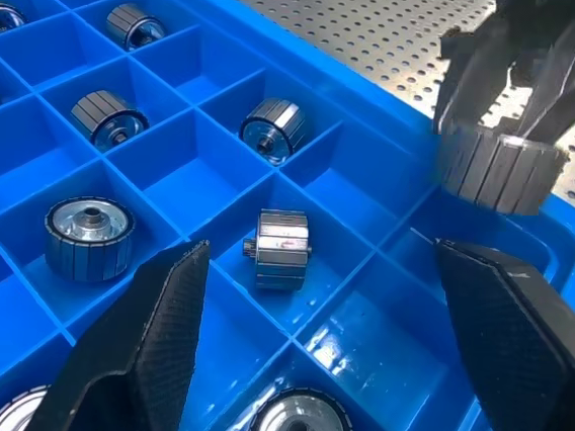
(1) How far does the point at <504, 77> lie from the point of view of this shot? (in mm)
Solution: 156 mm
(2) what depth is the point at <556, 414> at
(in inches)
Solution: 2.4 in
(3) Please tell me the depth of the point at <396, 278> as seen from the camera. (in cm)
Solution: 16.3 cm
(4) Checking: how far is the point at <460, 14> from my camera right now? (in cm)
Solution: 38.0 cm
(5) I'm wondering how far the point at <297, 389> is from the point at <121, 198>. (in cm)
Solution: 11.2 cm
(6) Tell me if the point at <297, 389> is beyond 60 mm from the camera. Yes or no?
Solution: Yes
